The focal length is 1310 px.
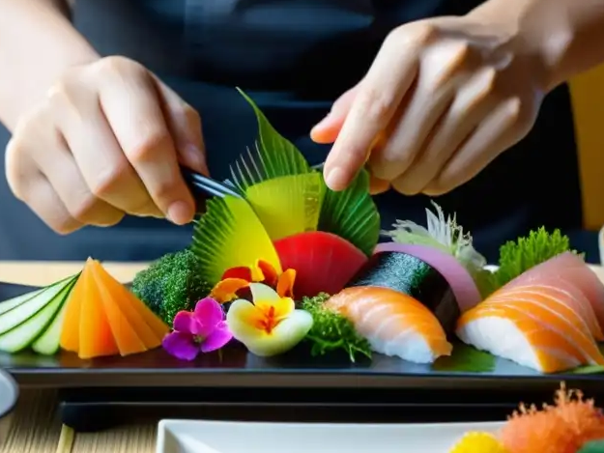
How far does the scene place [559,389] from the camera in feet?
3.47

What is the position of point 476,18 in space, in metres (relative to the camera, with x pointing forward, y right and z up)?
(1.36, 0.18, 0.22)

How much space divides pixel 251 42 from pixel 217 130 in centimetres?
12

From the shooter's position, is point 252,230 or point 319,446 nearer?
point 319,446

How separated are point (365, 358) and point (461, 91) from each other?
0.99 feet

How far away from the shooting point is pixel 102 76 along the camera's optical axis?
1224 mm

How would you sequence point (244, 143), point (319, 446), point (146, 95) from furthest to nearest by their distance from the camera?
point (244, 143), point (146, 95), point (319, 446)

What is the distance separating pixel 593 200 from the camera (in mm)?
3088

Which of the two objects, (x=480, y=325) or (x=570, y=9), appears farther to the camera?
(x=570, y=9)

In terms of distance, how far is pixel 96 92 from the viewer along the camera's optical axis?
1228mm

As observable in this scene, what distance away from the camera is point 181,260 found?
1.23m

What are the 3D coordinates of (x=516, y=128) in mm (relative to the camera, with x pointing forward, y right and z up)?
(1324, 216, 98)

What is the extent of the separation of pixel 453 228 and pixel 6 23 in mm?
529

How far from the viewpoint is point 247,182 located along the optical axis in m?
1.38

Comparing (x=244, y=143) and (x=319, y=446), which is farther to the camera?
(x=244, y=143)

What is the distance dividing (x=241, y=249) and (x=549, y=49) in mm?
405

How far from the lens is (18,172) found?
51.3 inches

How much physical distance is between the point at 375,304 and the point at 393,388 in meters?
0.09

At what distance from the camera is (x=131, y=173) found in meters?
1.22

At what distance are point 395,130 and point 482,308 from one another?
0.67ft

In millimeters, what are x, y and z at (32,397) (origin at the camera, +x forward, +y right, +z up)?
(1143, -235, -149)

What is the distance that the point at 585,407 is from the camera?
944 millimetres

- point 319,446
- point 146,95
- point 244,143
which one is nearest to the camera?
point 319,446
